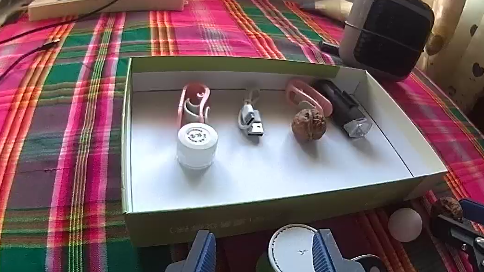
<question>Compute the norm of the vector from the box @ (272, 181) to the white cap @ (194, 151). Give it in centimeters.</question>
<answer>6 centimeters</answer>
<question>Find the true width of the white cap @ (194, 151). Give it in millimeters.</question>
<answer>25 millimeters</answer>
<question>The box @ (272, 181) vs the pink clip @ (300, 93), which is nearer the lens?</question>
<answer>the box</answer>
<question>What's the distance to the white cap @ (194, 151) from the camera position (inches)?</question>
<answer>7 inches</answer>
